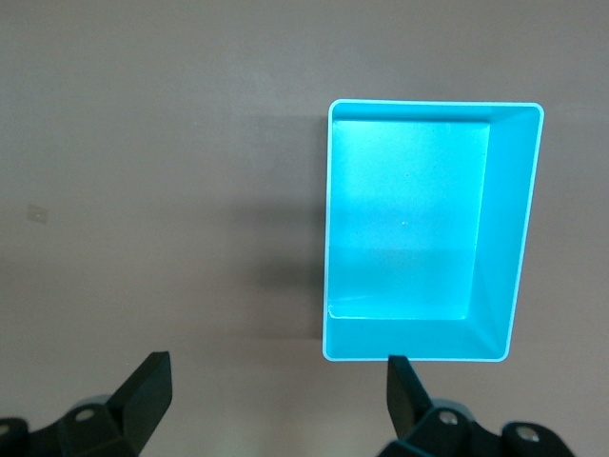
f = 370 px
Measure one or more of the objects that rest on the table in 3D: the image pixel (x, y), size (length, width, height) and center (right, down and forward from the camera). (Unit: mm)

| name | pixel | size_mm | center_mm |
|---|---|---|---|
| blue plastic bin | [428, 204] | [322, 237, 96] | [150, 4, 492] |

